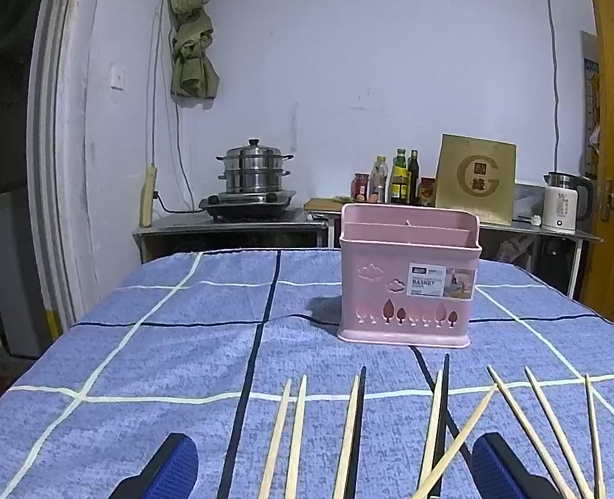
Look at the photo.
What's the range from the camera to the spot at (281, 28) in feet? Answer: 5.5
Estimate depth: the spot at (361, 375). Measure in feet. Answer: 1.1
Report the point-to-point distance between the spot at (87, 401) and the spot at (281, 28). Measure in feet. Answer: 6.0
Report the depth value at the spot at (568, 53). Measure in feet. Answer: 4.9
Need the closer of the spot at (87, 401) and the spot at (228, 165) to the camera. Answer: spot at (87, 401)
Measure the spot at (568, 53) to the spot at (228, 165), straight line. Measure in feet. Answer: 5.9
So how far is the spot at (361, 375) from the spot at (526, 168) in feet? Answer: 5.8
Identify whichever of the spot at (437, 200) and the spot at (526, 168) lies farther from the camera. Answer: spot at (526, 168)
